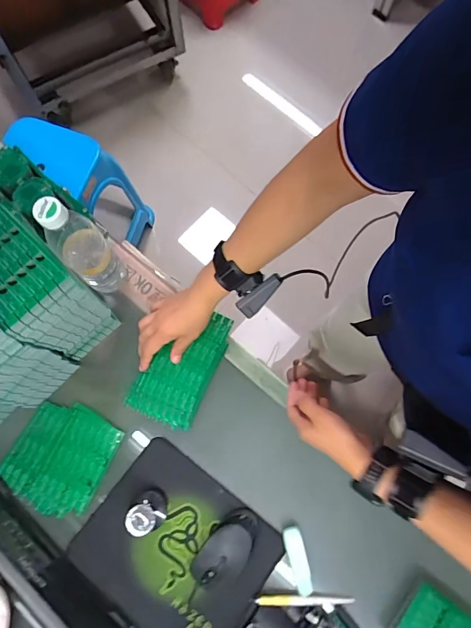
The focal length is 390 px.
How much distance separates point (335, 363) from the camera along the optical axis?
822 millimetres

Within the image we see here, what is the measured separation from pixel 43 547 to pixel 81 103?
4.918 feet

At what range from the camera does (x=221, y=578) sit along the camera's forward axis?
1.708 ft

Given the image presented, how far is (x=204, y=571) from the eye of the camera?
0.527m

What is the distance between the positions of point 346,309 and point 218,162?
1630 mm

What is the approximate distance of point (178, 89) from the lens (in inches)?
64.65

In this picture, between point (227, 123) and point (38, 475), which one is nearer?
point (38, 475)

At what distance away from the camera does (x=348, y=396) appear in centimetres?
127.9

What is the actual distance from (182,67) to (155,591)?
173.2 centimetres

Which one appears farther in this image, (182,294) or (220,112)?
(220,112)

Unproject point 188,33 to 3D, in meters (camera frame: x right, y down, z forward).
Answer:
(-0.186, -1.120, 1.553)

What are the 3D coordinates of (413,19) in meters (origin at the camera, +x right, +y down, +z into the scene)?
(0.785, -1.297, 1.713)

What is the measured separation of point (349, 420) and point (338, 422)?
849mm

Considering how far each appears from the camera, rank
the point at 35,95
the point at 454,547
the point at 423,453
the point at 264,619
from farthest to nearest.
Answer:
the point at 35,95 > the point at 264,619 > the point at 423,453 > the point at 454,547

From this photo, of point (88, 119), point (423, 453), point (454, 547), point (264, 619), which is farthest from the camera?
point (88, 119)

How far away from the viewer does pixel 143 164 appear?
1.942m

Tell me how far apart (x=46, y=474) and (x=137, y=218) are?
100.8 centimetres

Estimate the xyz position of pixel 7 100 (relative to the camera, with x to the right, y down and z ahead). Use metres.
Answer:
(-0.866, -0.810, 1.478)

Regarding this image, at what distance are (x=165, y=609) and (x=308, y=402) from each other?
0.355m

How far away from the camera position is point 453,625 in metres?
0.521

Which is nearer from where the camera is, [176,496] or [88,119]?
[176,496]

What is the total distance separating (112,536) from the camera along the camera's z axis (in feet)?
1.826

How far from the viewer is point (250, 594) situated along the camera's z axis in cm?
53.5
